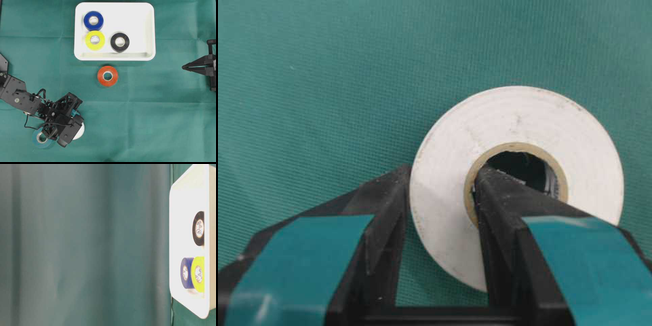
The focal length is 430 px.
### How much depth separates the white tape roll at pixel <536, 130> from pixel <412, 256>?
Roughly 27 millimetres

### distance from camera to pixel <308, 165>?
Roughly 183 millimetres

### Give the depth of pixel <311, 71> relative to the camera.
Roughly 182 millimetres

